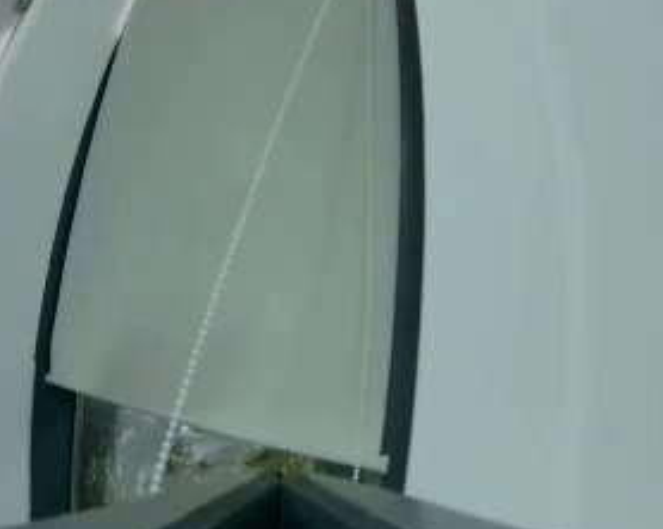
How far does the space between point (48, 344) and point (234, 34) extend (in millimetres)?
786

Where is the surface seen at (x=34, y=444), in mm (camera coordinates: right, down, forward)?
(-645, 389, 570)

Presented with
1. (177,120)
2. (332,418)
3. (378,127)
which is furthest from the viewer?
(177,120)

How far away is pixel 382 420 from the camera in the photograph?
0.443m

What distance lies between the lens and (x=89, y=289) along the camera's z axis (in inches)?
25.04

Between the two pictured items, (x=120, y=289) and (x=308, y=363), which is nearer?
(x=308, y=363)

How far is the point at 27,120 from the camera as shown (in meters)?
0.592

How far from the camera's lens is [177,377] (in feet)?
1.769

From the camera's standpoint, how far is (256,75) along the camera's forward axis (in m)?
0.636

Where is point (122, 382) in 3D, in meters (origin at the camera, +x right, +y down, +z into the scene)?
(-0.379, 0.213, 0.566)

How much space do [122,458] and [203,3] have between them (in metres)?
1.157

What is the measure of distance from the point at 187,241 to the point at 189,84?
0.353m

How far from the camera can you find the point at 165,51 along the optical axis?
0.730m

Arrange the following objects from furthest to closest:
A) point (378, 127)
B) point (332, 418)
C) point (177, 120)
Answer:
point (177, 120) > point (378, 127) > point (332, 418)

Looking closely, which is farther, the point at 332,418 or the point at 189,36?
the point at 189,36

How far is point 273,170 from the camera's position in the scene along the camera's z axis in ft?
1.900

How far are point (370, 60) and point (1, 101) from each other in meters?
0.732

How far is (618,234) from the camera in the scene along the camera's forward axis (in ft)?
0.738

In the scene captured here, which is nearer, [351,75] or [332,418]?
[332,418]

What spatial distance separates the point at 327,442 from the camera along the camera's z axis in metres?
0.458

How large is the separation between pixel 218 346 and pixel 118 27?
3.079 ft

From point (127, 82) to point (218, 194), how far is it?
463mm

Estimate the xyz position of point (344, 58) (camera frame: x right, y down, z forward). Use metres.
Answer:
(0.029, -0.364, 0.597)
